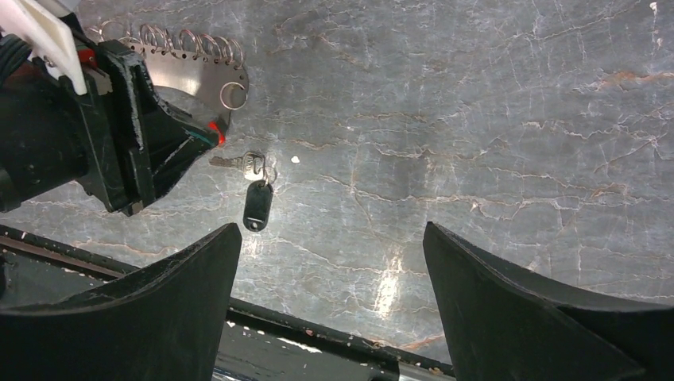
Query: How far into the scene is the point at (544, 78), counting from the camera?
Result: I'd say 262 mm.
Query: For the point at (107, 318) and the point at (647, 145), whose distance to the camera is larger?
Result: The point at (647, 145) is further away.
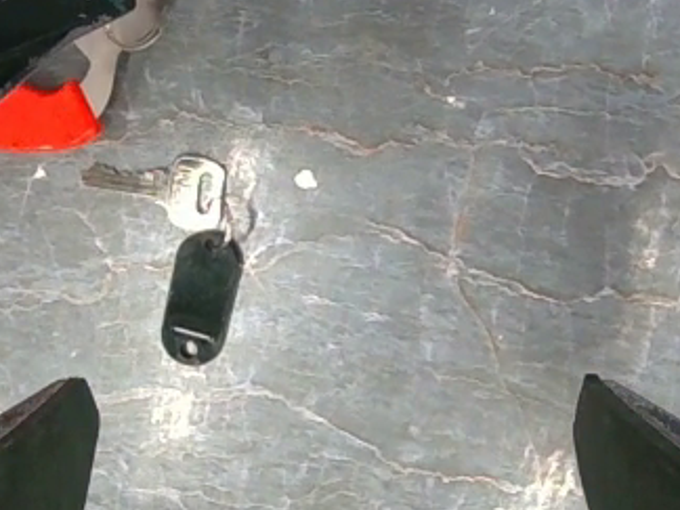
Query: How far into the scene is the point at (490, 492), counting from the camera?
Result: I'd say 307 mm.
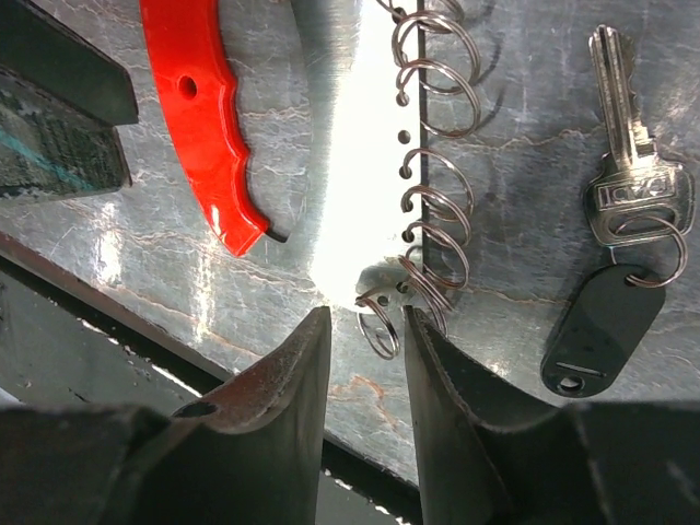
Query: How far into the scene is the point at (160, 114), counting from the camera?
Result: I'd say 168 mm.
